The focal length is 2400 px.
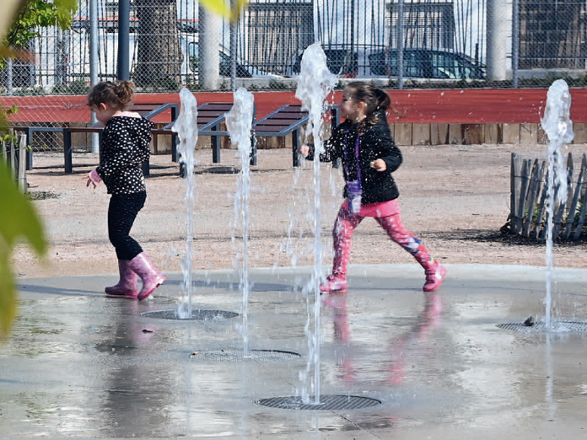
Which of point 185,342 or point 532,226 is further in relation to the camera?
point 532,226

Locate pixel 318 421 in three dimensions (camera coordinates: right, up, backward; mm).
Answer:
(92, -750, -8932)

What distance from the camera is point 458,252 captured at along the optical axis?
69.5 ft

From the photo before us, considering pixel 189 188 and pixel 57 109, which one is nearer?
pixel 189 188

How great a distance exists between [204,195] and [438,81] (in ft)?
76.5

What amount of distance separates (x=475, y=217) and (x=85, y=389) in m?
16.8

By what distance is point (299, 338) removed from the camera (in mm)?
12713

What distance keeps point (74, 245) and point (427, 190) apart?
1100 centimetres

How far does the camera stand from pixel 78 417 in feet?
29.7

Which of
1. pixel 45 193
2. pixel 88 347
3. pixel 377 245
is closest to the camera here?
pixel 88 347

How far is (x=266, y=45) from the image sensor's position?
173 feet

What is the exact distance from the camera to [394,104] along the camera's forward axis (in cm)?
5251

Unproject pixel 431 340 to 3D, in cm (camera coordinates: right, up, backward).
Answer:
(72, -63, -1255)

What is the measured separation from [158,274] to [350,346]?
12.5ft

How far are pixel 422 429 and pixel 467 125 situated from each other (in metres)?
38.8

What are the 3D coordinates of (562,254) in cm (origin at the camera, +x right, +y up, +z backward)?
(233, -30, -2078)

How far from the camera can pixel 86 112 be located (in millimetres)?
50248

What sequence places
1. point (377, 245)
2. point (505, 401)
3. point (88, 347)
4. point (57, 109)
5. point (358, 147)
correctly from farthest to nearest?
point (57, 109) → point (377, 245) → point (358, 147) → point (88, 347) → point (505, 401)

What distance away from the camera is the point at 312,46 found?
16593 millimetres

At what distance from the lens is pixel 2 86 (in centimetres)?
4836

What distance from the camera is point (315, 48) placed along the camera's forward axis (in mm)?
15406

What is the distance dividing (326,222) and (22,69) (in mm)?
19069

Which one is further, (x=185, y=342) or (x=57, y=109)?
(x=57, y=109)
